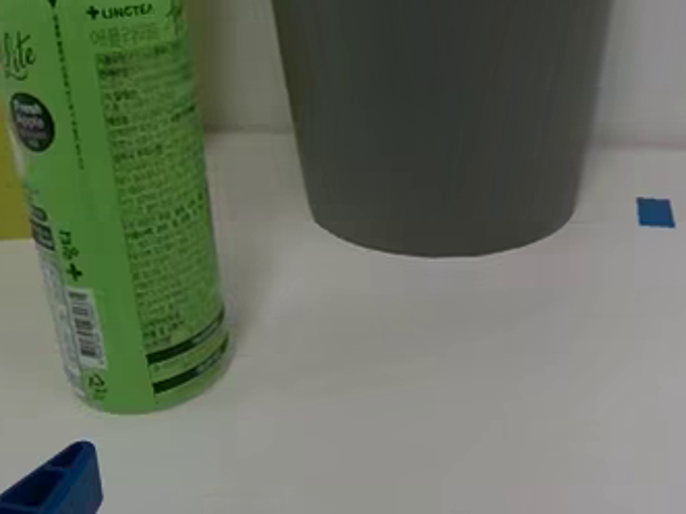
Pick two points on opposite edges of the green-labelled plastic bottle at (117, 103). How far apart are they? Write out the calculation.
True size ~ 6.1 cm
Endpoints: (5, 120), (194, 92)
Size in the image = sqrt((194 - 5)**2 + (120 - 92)**2) = 191 px
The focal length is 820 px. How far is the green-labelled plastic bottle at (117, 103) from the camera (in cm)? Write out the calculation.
Depth = focal length * true size / size in the image = 820 * 6.1 / 191 = 26.2 cm
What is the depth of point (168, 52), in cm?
26.4
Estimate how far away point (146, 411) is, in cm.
30.6
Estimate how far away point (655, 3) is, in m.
0.519
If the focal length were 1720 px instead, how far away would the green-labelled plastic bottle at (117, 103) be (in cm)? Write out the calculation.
Depth = focal length * true size / size in the image = 1720 * 6.1 / 191 = 54.9 cm
